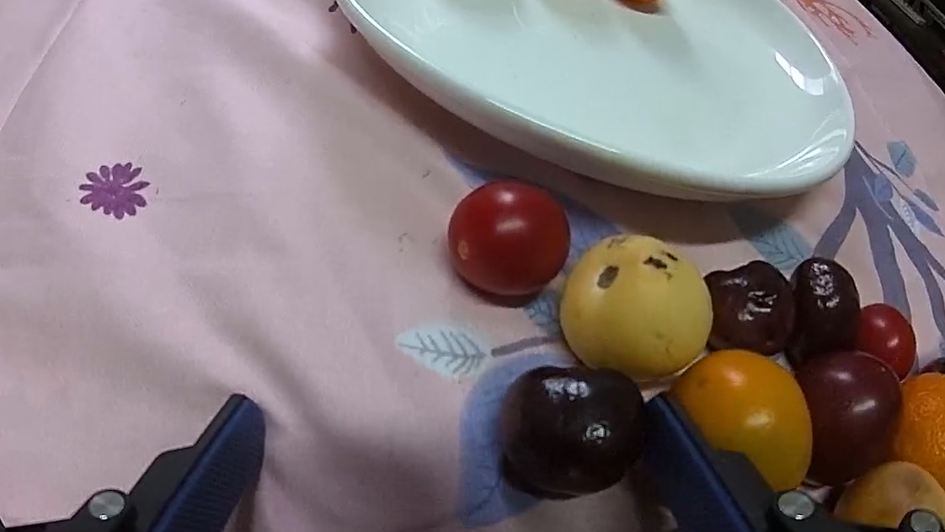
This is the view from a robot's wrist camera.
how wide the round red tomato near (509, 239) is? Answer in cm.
3.2
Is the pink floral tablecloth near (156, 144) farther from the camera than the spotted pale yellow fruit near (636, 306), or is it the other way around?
pink floral tablecloth
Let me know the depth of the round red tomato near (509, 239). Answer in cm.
12.7
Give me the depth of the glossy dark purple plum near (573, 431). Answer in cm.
10.0
